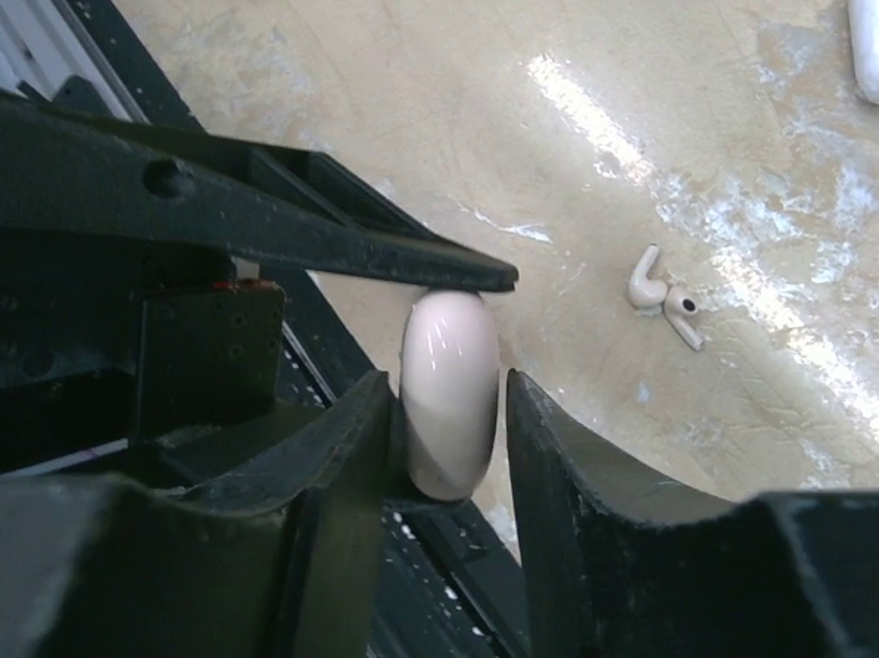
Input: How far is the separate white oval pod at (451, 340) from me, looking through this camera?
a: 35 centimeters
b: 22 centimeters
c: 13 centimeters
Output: c
